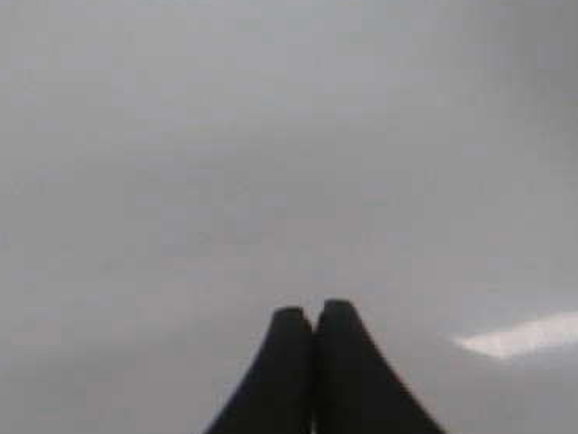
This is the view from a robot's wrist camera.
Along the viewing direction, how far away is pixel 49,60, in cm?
25.0
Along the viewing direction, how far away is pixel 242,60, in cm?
24.8
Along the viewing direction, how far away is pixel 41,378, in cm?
24.7
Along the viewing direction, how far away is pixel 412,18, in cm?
24.2
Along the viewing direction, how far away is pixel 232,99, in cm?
24.8
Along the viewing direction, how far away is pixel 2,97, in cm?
25.0
